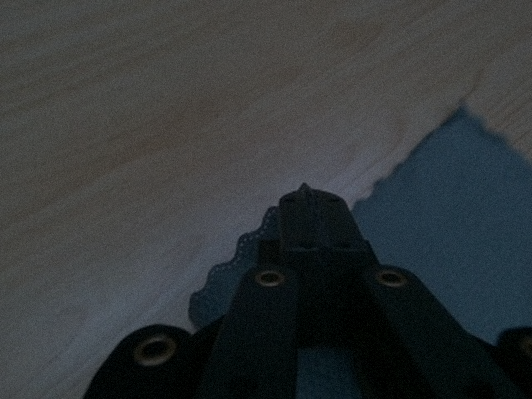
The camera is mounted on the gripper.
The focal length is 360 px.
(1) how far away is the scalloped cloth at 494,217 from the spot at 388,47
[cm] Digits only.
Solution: 11.6
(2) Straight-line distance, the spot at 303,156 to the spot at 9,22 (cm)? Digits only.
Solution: 19.0
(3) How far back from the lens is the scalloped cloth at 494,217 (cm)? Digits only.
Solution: 15.8
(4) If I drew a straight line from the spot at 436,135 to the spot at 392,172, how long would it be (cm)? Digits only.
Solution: 3.4
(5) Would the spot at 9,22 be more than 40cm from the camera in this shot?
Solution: no
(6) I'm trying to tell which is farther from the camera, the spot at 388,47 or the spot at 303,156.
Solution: spot at 388,47
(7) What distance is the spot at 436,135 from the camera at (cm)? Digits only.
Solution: 18.0
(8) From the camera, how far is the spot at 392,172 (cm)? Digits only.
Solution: 16.8
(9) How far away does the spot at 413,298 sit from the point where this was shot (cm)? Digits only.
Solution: 6.7
